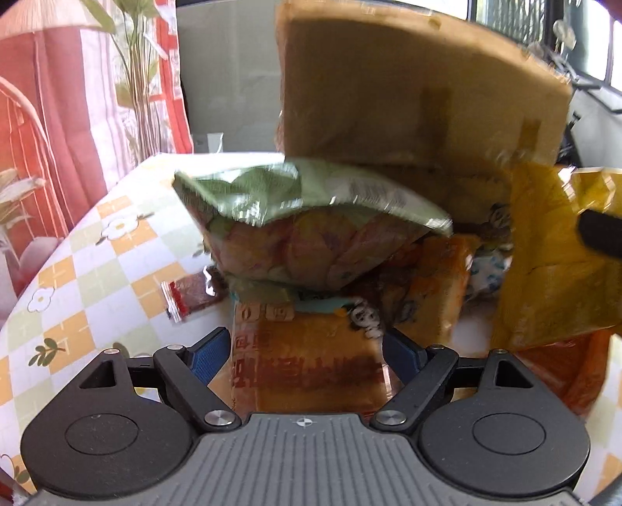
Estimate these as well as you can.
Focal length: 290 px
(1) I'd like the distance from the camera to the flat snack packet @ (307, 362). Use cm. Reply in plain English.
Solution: Looking through the camera, the flat snack packet @ (307, 362) is about 15.0 centimetres away.
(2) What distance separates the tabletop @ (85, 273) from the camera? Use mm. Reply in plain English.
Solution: The tabletop @ (85, 273) sits 252 millimetres from the camera.
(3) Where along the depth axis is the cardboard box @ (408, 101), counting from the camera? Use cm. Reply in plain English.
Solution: The cardboard box @ (408, 101) sits 19.1 centimetres from the camera.
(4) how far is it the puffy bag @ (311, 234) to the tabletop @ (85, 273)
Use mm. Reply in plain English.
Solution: The straight-line distance between the puffy bag @ (311, 234) and the tabletop @ (85, 273) is 266 millimetres.
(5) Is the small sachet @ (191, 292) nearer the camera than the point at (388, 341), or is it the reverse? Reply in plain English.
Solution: Of the point at (388, 341) and the small sachet @ (191, 292), the one nearer the lens is the point at (388, 341).
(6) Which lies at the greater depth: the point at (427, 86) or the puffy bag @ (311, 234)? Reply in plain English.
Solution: In terms of distance to the camera, between the point at (427, 86) and the puffy bag @ (311, 234) the larger belongs to the point at (427, 86).
